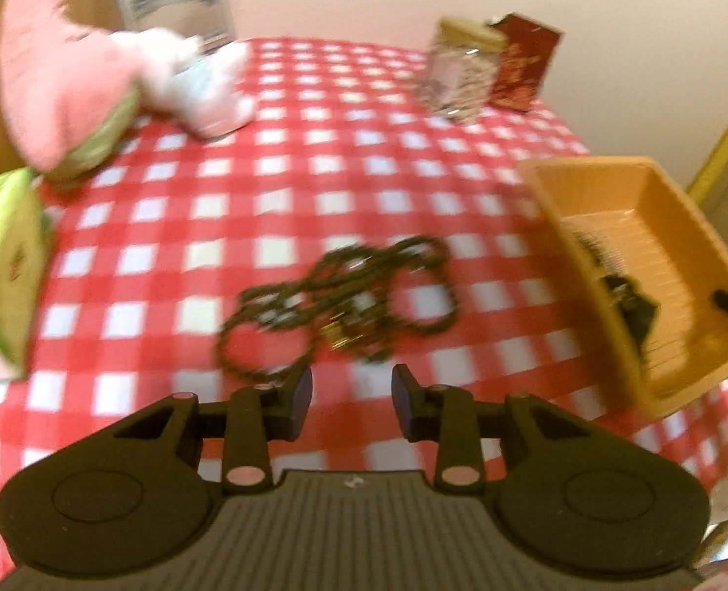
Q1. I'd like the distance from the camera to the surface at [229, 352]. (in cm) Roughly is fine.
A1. Approximately 22 centimetres

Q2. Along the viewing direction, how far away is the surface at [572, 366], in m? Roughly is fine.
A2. Approximately 0.26 metres

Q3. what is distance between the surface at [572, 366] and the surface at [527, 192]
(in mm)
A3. Approximately 220 millimetres

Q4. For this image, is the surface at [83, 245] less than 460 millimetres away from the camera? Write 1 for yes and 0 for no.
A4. 1

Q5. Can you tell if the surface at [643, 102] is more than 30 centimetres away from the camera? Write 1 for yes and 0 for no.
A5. 1

